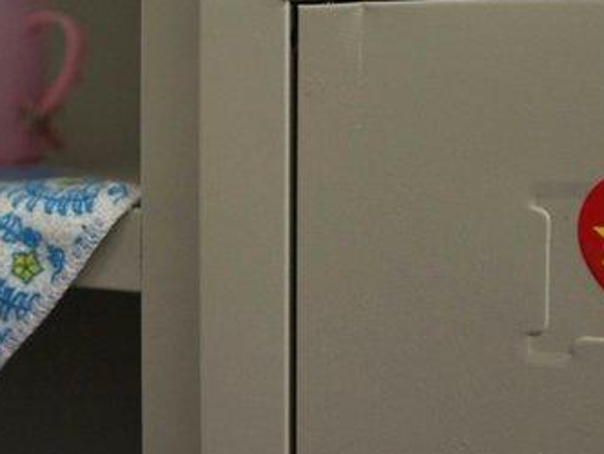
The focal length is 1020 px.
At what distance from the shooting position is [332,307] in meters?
0.42

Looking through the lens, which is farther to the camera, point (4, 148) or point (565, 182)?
point (4, 148)

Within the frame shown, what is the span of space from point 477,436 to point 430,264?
69 millimetres

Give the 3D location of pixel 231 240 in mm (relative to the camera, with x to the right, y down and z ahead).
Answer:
(-30, 5, 436)

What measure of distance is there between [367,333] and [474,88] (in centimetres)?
11

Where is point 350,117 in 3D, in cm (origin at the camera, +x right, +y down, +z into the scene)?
(2, -4, 41)

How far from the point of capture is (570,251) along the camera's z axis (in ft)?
1.25

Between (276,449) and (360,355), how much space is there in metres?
0.06

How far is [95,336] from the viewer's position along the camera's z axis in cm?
90

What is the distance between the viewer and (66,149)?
882 mm

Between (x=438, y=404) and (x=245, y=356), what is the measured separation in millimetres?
85

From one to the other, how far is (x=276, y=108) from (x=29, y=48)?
327mm

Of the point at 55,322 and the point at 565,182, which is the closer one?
the point at 565,182

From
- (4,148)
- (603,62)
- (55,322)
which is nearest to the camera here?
(603,62)

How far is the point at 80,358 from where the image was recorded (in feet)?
3.00

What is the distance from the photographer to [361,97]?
1.33 ft

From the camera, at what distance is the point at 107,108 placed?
0.87 meters

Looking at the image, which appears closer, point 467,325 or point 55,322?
point 467,325

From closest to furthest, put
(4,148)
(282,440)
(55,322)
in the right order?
(282,440) → (4,148) → (55,322)

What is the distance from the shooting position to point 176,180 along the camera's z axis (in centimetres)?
46

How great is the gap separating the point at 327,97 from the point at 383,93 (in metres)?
0.02

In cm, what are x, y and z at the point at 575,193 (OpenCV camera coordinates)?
(10, -1, 38)

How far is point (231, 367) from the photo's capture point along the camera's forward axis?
443 mm
